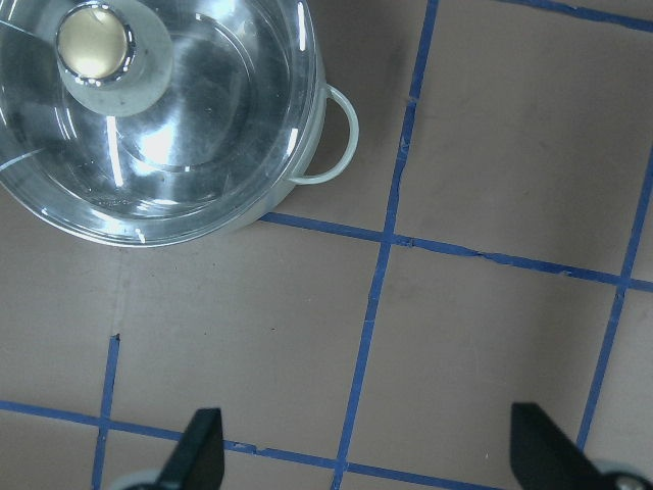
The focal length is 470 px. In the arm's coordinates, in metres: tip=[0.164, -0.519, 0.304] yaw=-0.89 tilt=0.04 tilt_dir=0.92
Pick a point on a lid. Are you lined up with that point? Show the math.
Lid: at (161, 174)
Spot straight below the gripper: (345, 287)
Offset right in the image ≈ -0.155 m
Offset up in the image ≈ 0.109 m
Image right, in the arm's axes = (cos(yaw), sin(yaw)) = (cos(-0.89), sin(-0.89)) = (0.629, -0.777)
Image up, in the arm's axes = (-sin(yaw), cos(yaw)) = (0.777, 0.629)
Move = offset right × image right + offset up × image up = -0.155 × (0.629, -0.777) + 0.109 × (0.777, 0.629) = (-0.013, 0.189) m
Goal = tip + move = (0.164, -0.519) + (-0.013, 0.189) = (0.151, -0.330) m
Length of the move = √((-0.013)² + 0.189²) = 0.189 m
Lined up (within 0.02 m)? 0.189 ≥ 0.02, so no
